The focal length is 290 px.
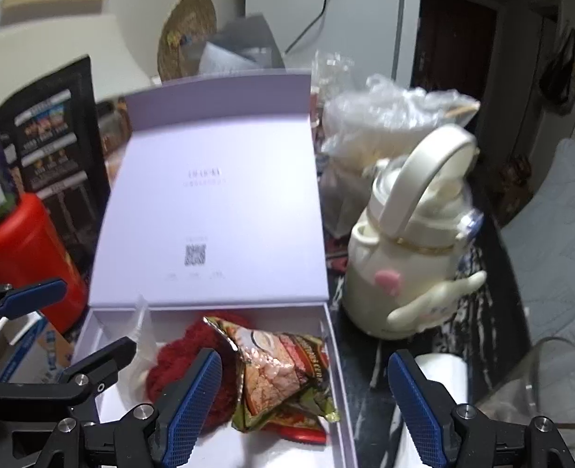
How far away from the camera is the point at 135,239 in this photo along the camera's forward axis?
248mm

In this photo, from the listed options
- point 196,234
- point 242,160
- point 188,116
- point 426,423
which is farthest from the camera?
point 188,116

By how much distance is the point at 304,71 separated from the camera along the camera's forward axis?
0.289 meters

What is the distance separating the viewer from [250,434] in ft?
0.611

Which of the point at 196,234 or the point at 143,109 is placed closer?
the point at 196,234

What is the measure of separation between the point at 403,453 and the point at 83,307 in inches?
14.48

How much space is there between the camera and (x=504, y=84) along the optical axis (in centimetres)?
214.8

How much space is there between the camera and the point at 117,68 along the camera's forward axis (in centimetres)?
40.4

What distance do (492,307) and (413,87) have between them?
68.1 cm

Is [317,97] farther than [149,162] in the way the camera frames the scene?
Yes

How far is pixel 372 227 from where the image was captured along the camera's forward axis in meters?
0.209

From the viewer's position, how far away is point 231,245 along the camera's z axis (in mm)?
245

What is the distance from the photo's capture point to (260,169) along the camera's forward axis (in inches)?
11.13

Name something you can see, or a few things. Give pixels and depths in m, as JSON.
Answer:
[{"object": "crumpled snack packet", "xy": [278, 377], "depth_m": 0.151}, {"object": "cream kettle-shaped bottle", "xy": [409, 255], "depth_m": 0.189}, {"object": "dark marbled counter", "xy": [489, 330], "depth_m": 0.258}]

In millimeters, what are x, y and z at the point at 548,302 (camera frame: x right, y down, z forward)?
(524, 116, 392)

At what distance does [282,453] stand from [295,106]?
1.135 feet

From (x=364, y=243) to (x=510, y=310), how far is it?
0.253 m

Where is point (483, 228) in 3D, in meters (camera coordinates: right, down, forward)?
(0.334, -0.020, 0.413)
